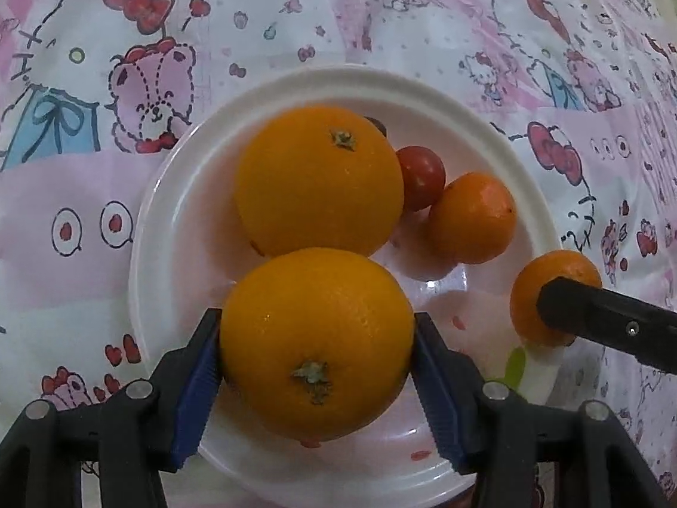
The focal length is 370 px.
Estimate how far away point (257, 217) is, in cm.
12.7
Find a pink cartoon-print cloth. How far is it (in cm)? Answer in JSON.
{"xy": [67, 5], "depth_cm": 14.6}
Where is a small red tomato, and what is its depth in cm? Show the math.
Location: (425, 174)
Opposite edges: (418, 146), (427, 206)
Apparent size = sqrt((427 - 418)^2 + (206 - 146)^2) = 61 px
Real size ≈ 2.7 cm
Distance from the camera = focal length * real size / apparent size = 370 * 2.7 / 61 = 16.4 cm
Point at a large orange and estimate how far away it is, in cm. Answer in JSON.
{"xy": [319, 325], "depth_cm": 9.1}
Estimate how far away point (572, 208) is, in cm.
18.5
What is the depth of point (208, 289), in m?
0.137
